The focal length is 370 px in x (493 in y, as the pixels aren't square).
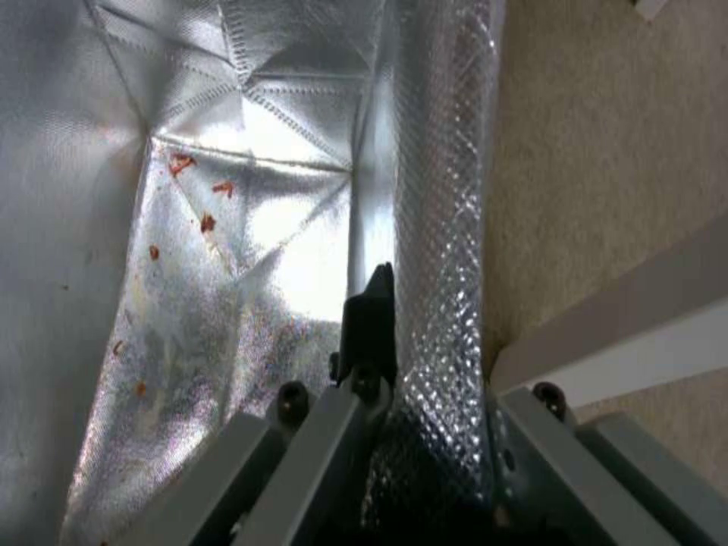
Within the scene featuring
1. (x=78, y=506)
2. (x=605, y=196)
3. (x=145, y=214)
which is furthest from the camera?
(x=605, y=196)

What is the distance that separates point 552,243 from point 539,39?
0.226 metres

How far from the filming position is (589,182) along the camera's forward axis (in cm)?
41.4

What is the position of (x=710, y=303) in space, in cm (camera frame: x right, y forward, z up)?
(12.8, 13.7, -0.7)

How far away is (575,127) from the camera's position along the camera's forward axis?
1.430 feet

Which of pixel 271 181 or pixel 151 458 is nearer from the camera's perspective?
pixel 151 458

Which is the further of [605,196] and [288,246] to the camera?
[605,196]

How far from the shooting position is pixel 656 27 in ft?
1.717

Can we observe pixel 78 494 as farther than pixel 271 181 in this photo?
No

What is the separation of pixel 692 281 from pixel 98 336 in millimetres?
360

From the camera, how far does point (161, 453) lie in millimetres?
269

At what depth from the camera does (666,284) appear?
0.160 metres

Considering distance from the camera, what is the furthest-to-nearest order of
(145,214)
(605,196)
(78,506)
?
(605,196)
(145,214)
(78,506)

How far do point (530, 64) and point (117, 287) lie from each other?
479 mm

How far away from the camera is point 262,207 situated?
0.331 m

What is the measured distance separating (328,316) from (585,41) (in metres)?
0.449

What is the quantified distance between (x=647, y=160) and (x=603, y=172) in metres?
0.073

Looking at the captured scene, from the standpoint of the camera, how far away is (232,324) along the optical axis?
11.84 inches

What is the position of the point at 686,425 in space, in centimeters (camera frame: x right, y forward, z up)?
(29.4, 33.8, -10.2)

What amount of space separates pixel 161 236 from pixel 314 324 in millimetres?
140

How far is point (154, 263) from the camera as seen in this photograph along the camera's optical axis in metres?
0.301

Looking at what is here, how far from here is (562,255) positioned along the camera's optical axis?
376 millimetres

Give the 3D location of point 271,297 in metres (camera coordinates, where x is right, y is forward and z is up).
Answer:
(-0.080, 0.313, -0.013)
